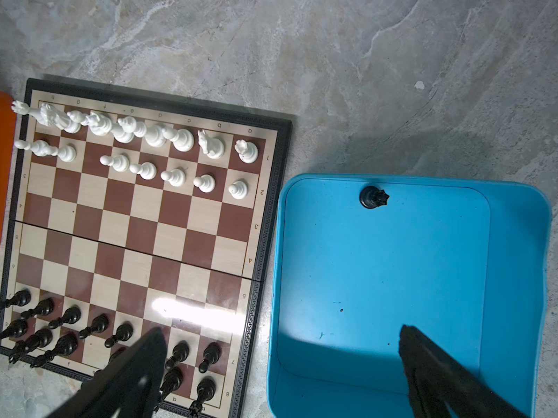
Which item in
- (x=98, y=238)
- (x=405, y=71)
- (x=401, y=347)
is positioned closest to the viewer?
(x=401, y=347)

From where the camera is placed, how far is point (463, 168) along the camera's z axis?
0.693ft

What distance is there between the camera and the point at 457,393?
69 mm

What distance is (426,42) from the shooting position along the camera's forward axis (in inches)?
8.34

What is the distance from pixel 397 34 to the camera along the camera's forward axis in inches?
8.47

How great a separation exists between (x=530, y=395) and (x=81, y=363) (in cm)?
39.2

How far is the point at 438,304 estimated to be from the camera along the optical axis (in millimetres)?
215

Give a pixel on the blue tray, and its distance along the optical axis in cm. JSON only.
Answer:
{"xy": [517, 253], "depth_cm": 17.6}

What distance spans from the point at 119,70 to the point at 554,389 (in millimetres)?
510

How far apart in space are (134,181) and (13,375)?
0.276m

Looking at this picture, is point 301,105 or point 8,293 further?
point 8,293

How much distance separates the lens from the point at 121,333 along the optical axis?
0.236 m

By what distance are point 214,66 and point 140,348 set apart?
0.245 meters

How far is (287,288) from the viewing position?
23.4 centimetres

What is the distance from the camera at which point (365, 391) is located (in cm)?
22.2

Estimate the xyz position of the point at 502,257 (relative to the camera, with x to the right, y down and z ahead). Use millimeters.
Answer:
(183, 37, 191)

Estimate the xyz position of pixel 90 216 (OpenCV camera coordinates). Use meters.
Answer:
(-0.196, 0.007, 0.247)
